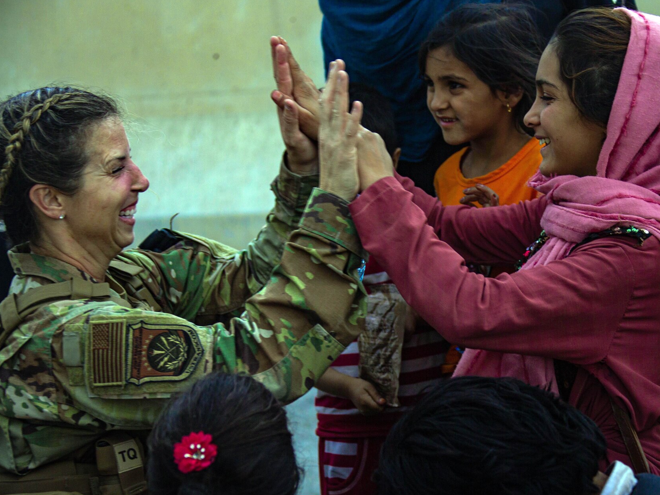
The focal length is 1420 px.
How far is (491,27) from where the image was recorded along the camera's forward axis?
15.7 ft

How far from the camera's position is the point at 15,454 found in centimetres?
314

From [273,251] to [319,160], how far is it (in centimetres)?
46

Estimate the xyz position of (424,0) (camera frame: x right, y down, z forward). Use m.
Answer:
(0.39, -1.02, 5.87)

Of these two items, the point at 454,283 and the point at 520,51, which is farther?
the point at 520,51

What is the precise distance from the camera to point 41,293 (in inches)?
125

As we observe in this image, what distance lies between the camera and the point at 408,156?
19.2 ft

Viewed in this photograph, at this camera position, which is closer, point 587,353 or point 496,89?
point 587,353

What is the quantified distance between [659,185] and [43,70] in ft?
38.3

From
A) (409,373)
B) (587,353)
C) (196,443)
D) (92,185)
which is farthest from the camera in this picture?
(409,373)

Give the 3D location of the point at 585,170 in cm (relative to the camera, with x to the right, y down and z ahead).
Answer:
(62, -19, 347)

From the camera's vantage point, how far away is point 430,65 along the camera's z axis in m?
5.02

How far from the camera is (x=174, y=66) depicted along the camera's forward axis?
44.7ft

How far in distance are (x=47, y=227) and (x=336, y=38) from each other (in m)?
3.10

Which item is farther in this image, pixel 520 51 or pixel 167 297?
pixel 520 51

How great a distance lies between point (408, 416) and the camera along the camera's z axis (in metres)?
2.73

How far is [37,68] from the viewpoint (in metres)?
14.1

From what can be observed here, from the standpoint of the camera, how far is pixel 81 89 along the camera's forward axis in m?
3.61

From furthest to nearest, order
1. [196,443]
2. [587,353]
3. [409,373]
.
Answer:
1. [409,373]
2. [587,353]
3. [196,443]

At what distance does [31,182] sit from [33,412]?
61 cm

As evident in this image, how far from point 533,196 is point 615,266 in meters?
1.72

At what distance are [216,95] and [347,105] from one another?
1027 centimetres

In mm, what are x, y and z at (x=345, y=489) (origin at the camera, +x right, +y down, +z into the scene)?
(51, 790, 4641)
